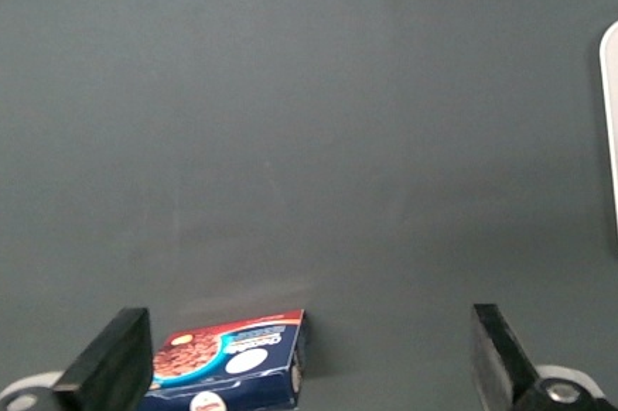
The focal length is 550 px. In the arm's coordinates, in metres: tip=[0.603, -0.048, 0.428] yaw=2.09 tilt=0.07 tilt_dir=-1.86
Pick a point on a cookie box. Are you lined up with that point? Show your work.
Cookie box: at (226, 370)
Where the gripper would land: (349, 143)
Error right in the image ≈ -0.093 m
Error up in the image ≈ -0.165 m
Image right, in the arm's axes = (cos(yaw), sin(yaw)) = (cos(2.09), sin(2.09)) = (-0.496, 0.868)
Image up, in the arm's axes = (-sin(yaw), cos(yaw)) = (-0.868, -0.496)
Move = error right × image right + error up × image up = -0.093 × (-0.496, 0.868) + (-0.165) × (-0.868, -0.496) = (0.189, 0.001) m
New position = tip + move = (0.603, -0.048) + (0.189, 0.001) = (0.792, -0.047) m
Length of the move = √(0.189² + 0.001²) = 0.189 m
Lined up (within 0.02 m)? 0.189 ≥ 0.02, so no
